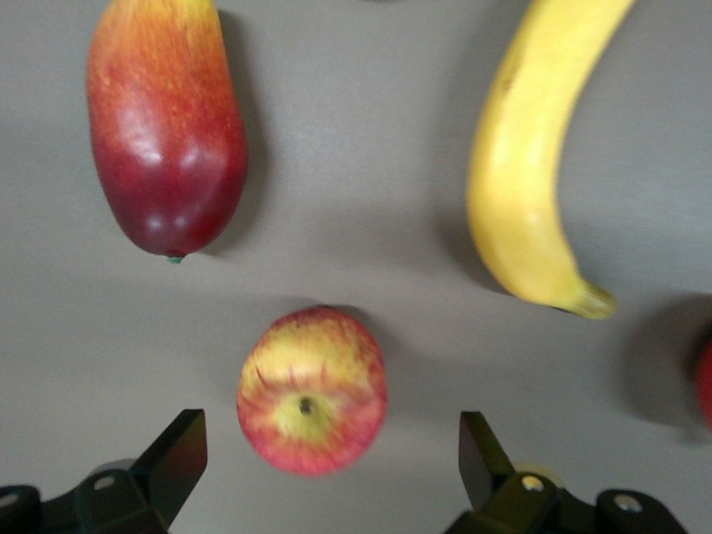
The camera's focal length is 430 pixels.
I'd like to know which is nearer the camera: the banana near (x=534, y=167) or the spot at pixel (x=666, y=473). banana near (x=534, y=167)
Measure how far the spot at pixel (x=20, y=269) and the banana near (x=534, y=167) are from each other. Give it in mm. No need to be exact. 284
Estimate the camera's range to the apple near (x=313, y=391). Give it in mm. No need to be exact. 186
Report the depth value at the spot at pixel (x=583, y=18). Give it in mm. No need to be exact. 175
